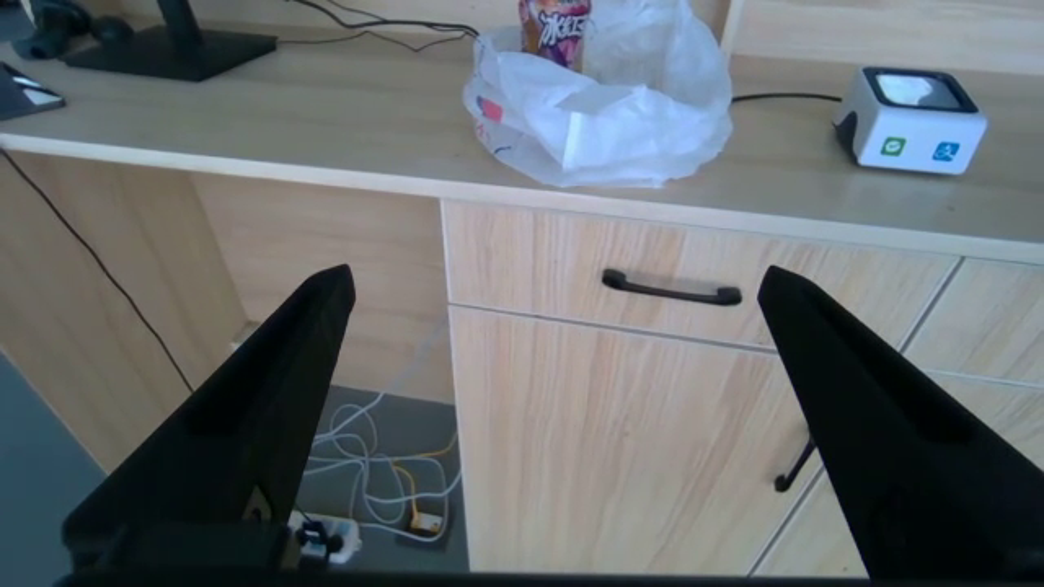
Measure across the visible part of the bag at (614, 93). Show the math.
Real size ≈ 22.0 cm
Opposite edges: (464, 93), (729, 93)
Size in the image = 729 − 464 = 265 px
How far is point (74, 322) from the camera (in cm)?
86.1
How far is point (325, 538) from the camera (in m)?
1.043
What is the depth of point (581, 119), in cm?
36.9
